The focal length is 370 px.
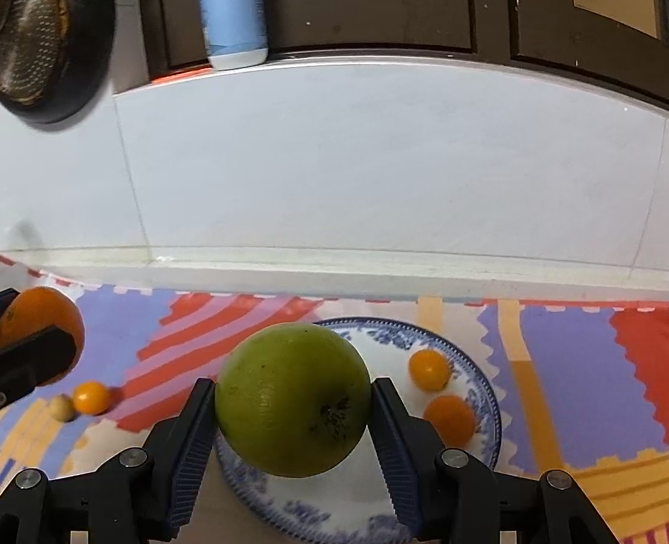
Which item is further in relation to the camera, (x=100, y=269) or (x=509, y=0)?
(x=100, y=269)

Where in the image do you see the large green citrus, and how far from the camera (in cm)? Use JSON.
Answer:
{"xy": [292, 408], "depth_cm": 9.3}

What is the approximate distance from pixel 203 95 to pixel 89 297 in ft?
0.990

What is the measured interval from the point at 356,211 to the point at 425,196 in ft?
0.224

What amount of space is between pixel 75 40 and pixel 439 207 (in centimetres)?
39.3

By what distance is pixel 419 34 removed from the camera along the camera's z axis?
0.317 metres

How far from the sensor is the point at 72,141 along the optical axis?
0.337 m

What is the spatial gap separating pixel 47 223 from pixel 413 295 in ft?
1.599

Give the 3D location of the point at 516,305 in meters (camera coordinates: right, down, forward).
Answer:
(0.196, 0.034, 0.365)

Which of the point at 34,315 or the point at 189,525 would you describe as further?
the point at 189,525

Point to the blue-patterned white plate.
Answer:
(481, 454)

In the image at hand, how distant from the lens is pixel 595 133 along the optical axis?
0.918ft

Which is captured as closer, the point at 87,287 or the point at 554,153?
the point at 554,153

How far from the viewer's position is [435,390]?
0.283m

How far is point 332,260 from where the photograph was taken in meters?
0.385

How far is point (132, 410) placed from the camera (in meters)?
0.272

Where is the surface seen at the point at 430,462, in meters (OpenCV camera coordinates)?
(0.023, 0.043, 0.077)

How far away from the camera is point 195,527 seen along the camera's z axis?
190 millimetres

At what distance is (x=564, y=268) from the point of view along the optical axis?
357 millimetres
